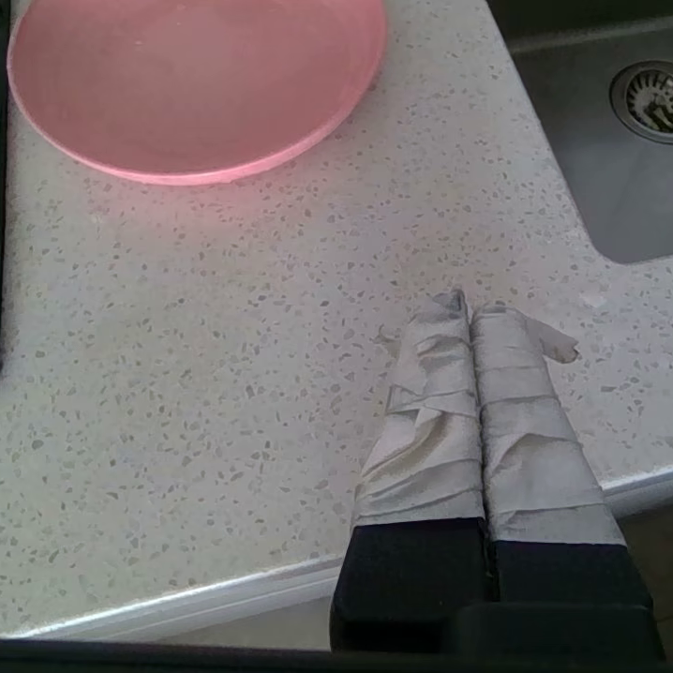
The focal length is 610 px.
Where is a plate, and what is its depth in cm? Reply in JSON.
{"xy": [196, 83], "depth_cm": 34.2}
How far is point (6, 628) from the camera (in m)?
0.231
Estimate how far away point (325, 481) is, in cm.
25.8
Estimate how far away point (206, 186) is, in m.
0.320
